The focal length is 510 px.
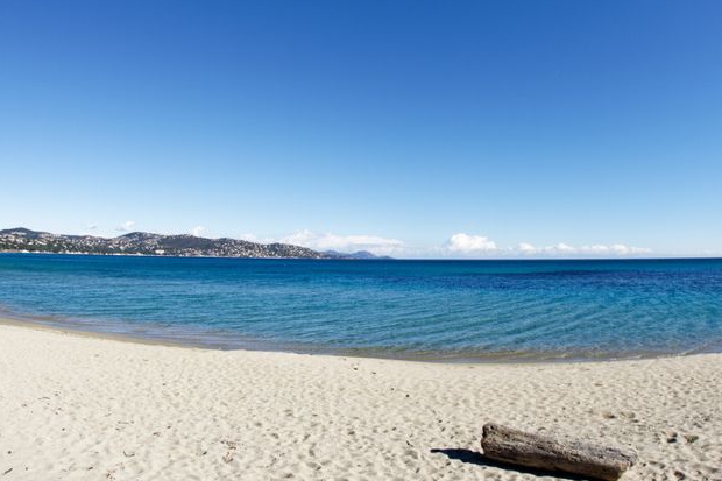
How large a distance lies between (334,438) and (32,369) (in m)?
10.9

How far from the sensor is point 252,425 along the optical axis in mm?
11106

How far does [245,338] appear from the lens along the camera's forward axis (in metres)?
26.4

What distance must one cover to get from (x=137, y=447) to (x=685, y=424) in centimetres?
1089

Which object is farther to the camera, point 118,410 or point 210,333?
point 210,333

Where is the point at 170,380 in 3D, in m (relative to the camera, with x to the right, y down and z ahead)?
(-5.51, 4.08, 15.40)

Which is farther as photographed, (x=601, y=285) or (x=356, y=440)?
(x=601, y=285)

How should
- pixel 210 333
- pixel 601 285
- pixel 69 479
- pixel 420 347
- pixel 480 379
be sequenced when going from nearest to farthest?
pixel 69 479
pixel 480 379
pixel 420 347
pixel 210 333
pixel 601 285

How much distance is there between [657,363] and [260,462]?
49.5 ft

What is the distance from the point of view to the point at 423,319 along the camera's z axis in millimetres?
32291

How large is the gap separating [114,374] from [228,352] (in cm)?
535

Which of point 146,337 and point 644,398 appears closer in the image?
point 644,398

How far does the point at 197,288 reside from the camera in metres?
60.4

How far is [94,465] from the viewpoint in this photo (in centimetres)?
858

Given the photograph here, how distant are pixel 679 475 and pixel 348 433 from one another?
5905 mm

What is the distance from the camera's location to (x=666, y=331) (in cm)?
2648

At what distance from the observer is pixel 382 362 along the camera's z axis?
18928mm

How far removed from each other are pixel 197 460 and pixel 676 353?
20.3m

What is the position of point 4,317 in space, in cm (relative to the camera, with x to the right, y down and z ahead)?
(-2169, 467, 3266)

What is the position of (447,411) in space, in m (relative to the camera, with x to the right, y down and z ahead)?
(2.11, 4.08, 12.17)

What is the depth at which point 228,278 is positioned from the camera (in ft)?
267

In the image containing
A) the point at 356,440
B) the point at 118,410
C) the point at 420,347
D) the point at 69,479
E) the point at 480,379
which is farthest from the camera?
the point at 420,347

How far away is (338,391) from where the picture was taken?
46.5 ft
